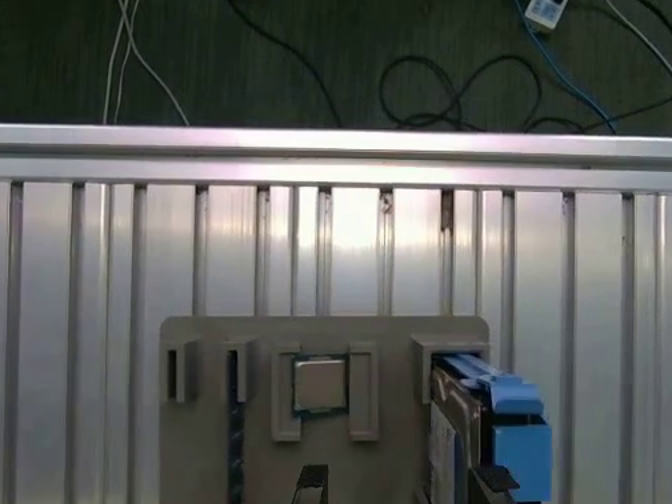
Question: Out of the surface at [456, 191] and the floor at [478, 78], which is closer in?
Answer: The closer one is the surface at [456, 191].

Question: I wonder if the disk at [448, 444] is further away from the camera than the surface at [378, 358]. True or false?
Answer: False.

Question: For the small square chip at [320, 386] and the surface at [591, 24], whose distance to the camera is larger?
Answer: The surface at [591, 24] sits farther back.

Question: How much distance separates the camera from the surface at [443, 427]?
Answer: Roughly 249 millimetres from the viewpoint.

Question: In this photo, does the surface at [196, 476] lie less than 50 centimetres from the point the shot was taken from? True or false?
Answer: True.

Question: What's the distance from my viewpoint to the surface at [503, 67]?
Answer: The camera is 1208 millimetres from the surface at [503, 67].

